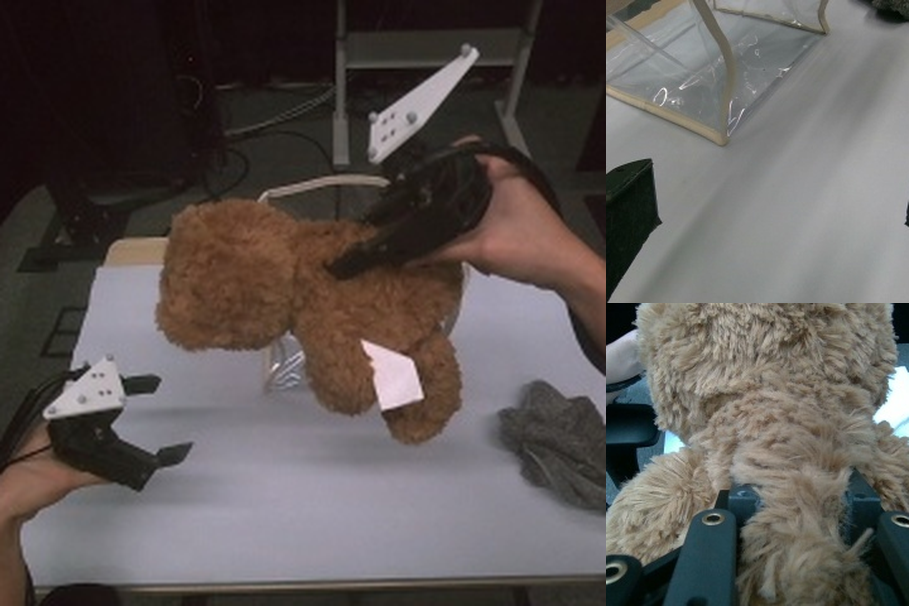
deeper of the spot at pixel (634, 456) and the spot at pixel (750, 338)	The spot at pixel (634, 456)
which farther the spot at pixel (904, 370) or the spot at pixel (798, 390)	The spot at pixel (904, 370)
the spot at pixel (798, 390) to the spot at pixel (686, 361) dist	0.04 m
